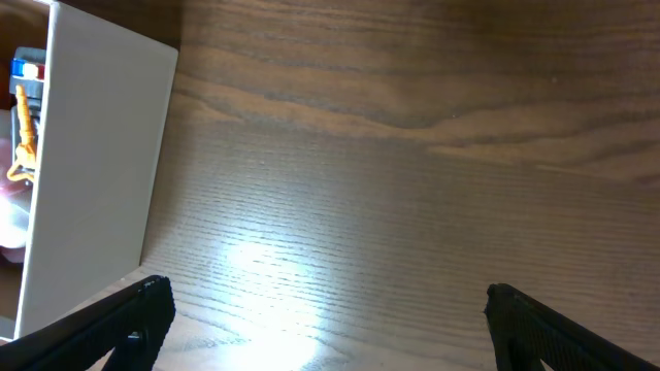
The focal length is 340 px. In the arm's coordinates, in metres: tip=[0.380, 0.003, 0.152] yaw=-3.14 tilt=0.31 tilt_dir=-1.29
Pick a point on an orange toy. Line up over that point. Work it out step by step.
Orange toy: pixel (26, 149)
Going straight down, the gripper lands at: (346, 201)
Error right in the picture ≈ -0.191 m
Error up in the picture ≈ 0.039 m
Picture right, in the arm's axes = (cos(yaw), sin(yaw)) = (cos(-3.14), sin(-3.14)) = (-1.000, -0.002)
Picture up, in the arm's axes = (-sin(yaw), cos(yaw)) = (0.002, -1.000)
Move = error right × picture right + error up × picture up = -0.191 × (-1.000, -0.002) + 0.039 × (0.002, -1.000) = (0.191, -0.039) m
Target = tip + move = (0.380, 0.003) + (0.191, -0.039) = (0.571, -0.036) m
Distance to move = √(0.191² + (-0.039)²) = 0.195 m
Lined up to begin with (within 0.02 m)? 0.195 ≥ 0.02, so no
